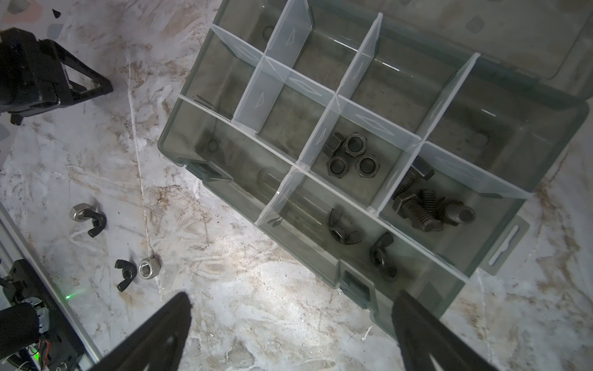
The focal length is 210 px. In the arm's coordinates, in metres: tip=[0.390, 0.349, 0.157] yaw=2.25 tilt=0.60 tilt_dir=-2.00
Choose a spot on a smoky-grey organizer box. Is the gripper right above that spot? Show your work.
Smoky-grey organizer box: pixel (268, 97)
Where the gripper would land: (327, 242)
Error right in the image ≈ -0.057 m
Error up in the image ≈ 0.145 m
Image right, in the arm's axes = (cos(yaw), sin(yaw)) = (cos(2.25), sin(2.25)) = (-0.628, 0.778)
Image up, in the arm's axes = (-sin(yaw), cos(yaw)) = (-0.778, -0.628)
Move = error right × image right + error up × image up = -0.057 × (-0.628, 0.778) + 0.145 × (-0.778, -0.628) = (-0.077, -0.135) m
New position = tip + move = (0.390, 0.349) + (-0.077, -0.135) = (0.313, 0.214) m
Distance to move = √((-0.077)² + (-0.135)²) = 0.155 m
Lined up (within 0.02 m)? 0.155 ≥ 0.02, so no
